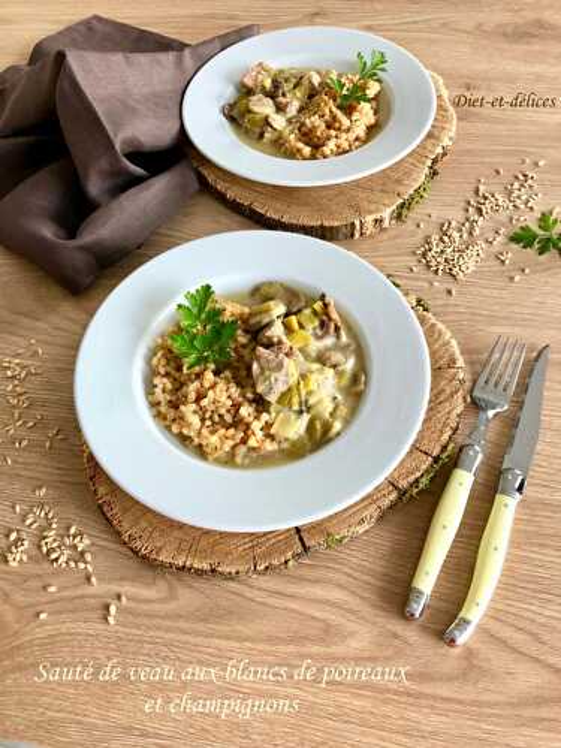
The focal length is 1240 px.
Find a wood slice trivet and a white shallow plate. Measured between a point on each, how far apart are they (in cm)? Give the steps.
Wood slice trivet: at (313, 534), depth ≈ 82.3 cm
White shallow plate: at (228, 485), depth ≈ 82.7 cm
Gap across the image ≈ 6.5 cm
Depth gap = 82.7 − 82.3 = 0.4 cm
Distance = √(gap across the image² + depth gap²) = √(6.5² + 0.4²) = 6.5 cm
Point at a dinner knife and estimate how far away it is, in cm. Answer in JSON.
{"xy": [504, 507], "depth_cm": 81.5}
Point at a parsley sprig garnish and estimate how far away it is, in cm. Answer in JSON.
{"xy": [202, 329], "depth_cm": 89.6}
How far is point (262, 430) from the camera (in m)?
0.863
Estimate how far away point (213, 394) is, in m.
0.870
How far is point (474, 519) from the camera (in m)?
0.830
